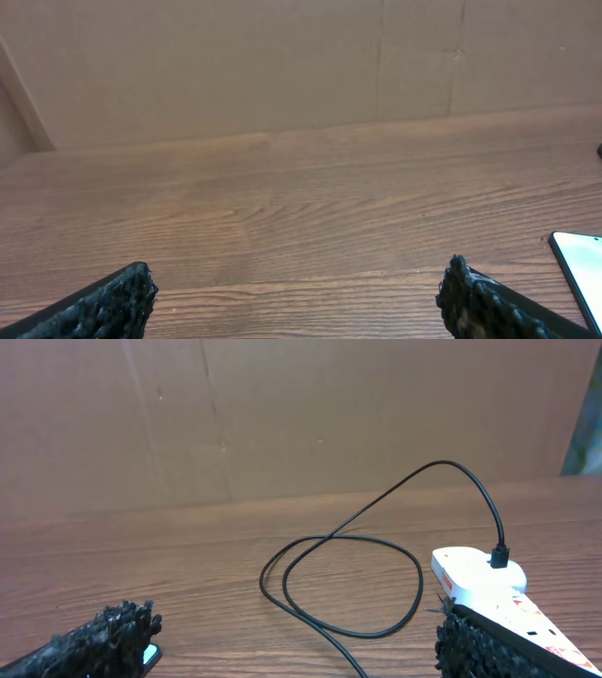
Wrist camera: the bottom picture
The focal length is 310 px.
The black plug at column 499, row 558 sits 0.27 meters from the gripper's fingertips.
